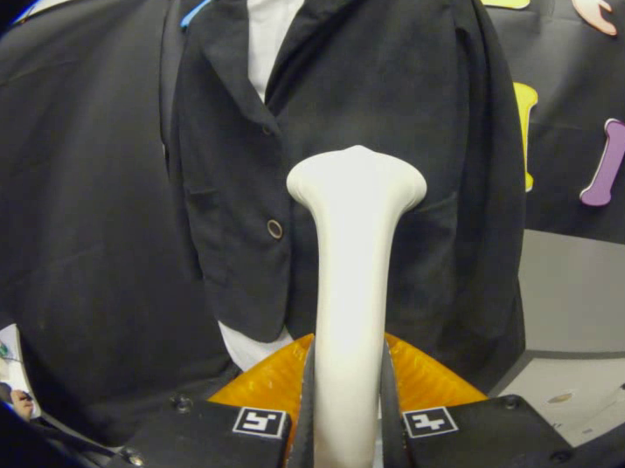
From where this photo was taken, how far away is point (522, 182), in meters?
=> About 0.188 m.
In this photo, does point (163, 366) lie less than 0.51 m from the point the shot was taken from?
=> No.
